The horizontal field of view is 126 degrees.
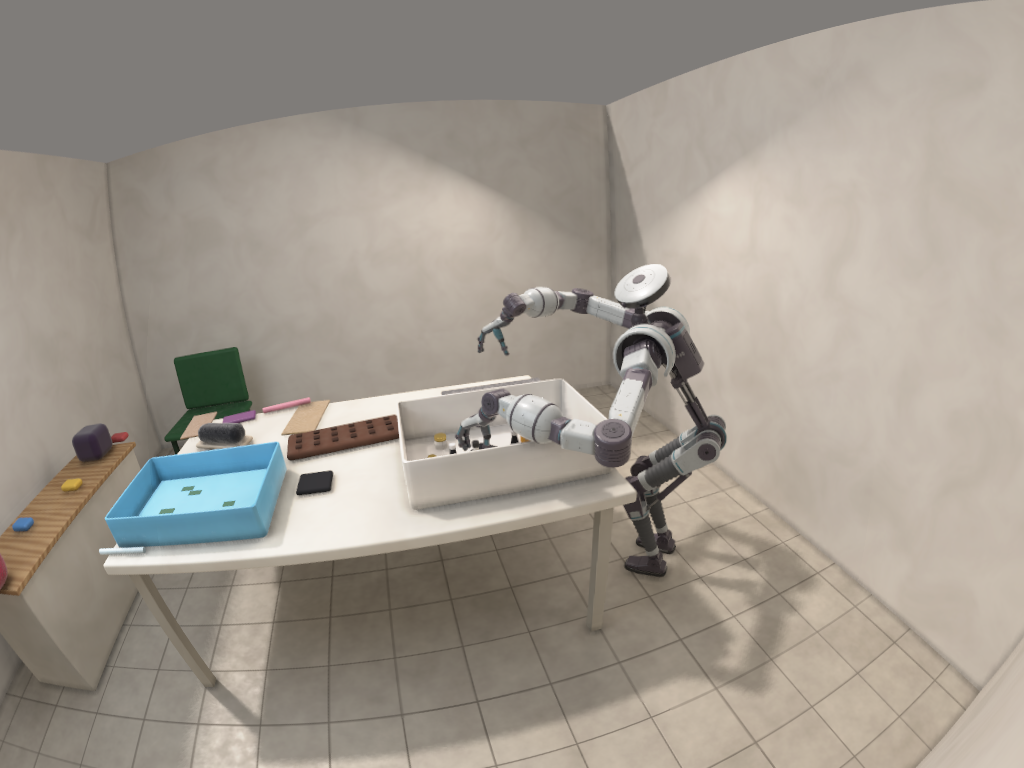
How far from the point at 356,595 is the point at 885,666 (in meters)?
2.532

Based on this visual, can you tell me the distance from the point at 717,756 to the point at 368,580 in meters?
1.811

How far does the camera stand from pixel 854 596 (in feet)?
5.631

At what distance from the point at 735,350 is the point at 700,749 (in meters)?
2.243

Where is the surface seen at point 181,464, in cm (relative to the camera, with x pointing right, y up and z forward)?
(-141.3, -34.4, 162.3)

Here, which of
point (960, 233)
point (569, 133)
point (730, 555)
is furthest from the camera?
point (569, 133)

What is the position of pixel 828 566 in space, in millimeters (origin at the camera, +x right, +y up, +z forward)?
(1690, -974, 1953)

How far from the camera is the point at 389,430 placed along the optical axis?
1.999 metres

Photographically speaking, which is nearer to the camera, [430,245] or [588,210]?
[430,245]

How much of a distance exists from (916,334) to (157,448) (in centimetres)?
549.8

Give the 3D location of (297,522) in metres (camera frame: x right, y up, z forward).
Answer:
(-0.733, -0.474, 1.429)

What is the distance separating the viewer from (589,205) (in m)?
3.920

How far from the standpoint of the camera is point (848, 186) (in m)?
1.625

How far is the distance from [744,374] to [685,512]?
92.1 centimetres

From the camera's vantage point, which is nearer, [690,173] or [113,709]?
[113,709]

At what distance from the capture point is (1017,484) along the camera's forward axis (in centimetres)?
96.8

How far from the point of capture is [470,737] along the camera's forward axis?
1360 millimetres

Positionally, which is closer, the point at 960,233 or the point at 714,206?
the point at 960,233

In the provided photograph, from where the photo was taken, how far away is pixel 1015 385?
0.981 metres

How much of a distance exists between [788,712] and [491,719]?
3.808 ft

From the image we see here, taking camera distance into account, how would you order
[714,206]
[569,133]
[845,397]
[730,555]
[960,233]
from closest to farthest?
[960,233] < [845,397] < [730,555] < [714,206] < [569,133]

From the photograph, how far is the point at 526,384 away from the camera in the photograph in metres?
2.032

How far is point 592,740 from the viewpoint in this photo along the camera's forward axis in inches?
52.00
